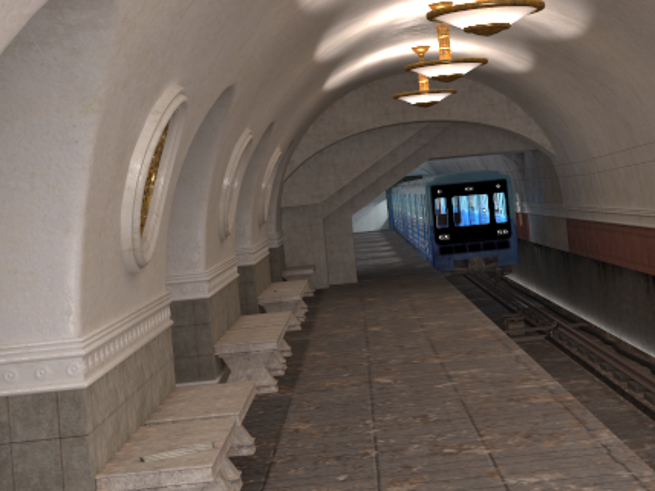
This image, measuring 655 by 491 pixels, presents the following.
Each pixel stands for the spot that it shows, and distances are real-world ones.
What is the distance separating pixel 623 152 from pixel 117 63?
13.8m

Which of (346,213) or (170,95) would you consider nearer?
(170,95)

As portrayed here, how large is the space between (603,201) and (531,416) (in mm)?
12154

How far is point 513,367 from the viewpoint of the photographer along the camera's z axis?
13324 millimetres

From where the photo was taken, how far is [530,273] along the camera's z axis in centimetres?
3377

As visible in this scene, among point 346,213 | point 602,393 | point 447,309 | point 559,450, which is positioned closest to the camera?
point 559,450

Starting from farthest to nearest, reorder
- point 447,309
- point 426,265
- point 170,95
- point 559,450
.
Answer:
1. point 426,265
2. point 447,309
3. point 559,450
4. point 170,95

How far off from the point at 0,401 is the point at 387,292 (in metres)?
17.5

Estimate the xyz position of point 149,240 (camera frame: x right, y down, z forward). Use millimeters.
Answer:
(-1165, -37, 9058)

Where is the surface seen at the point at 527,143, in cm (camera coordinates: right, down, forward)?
(416, -213, 2804)

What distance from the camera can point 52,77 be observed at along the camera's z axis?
6.64 meters

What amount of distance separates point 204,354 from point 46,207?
6.24 metres

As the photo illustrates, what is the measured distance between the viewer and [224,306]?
1463 centimetres

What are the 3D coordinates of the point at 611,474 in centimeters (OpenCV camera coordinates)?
(172, 139, 829)

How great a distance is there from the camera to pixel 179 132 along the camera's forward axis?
9196mm

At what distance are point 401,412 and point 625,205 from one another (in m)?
10.1

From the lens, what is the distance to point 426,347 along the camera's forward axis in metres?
15.7

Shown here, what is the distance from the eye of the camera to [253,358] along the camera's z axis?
43.8 ft

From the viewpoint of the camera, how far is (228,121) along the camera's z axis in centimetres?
1269

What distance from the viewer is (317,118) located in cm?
2554

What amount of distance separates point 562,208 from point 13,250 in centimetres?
2041

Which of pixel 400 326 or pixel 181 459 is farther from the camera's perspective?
pixel 400 326

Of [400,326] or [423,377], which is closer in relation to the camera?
[423,377]
